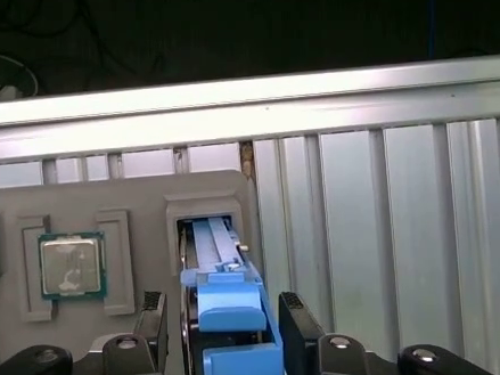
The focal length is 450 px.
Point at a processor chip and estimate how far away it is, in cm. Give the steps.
Position in the image: (71, 261)
Edge pixels: (41, 267), (102, 263)
Span in the image = sqrt((102 - 41)^2 + (267 - 263)^2) = 61 px
Physical span: about 3.4 cm
Distance from the camera = focal length * physical span / span in the image = 450 * 3.4 / 61 = 25.1 cm
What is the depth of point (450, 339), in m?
0.28
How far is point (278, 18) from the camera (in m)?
1.10
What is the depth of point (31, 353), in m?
0.10
